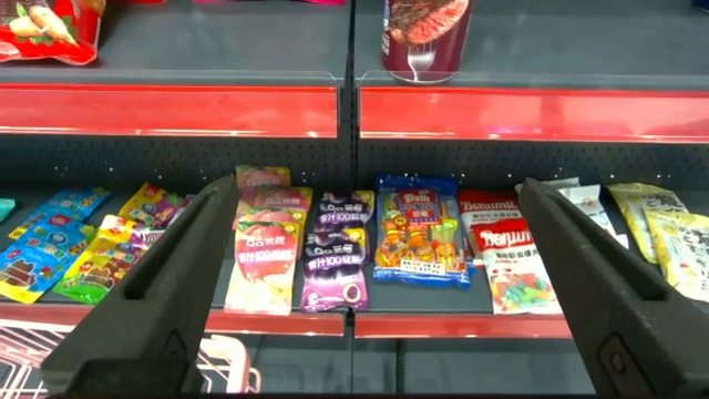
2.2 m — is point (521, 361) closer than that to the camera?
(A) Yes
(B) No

A

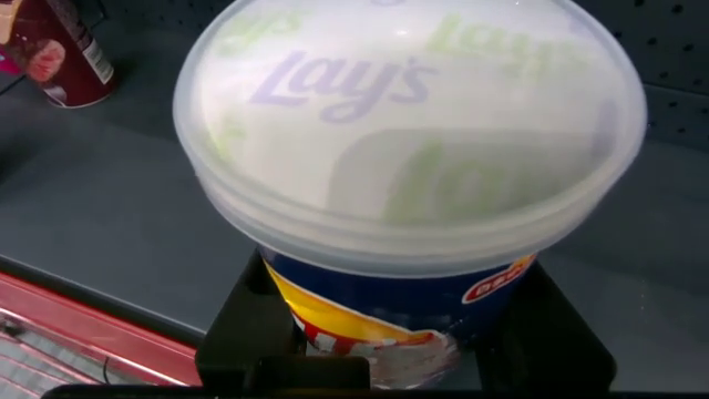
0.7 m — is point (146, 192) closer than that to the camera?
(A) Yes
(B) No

A

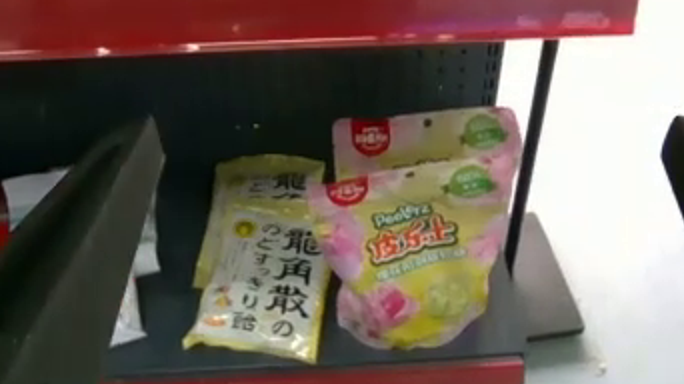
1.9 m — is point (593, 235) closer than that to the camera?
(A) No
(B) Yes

B

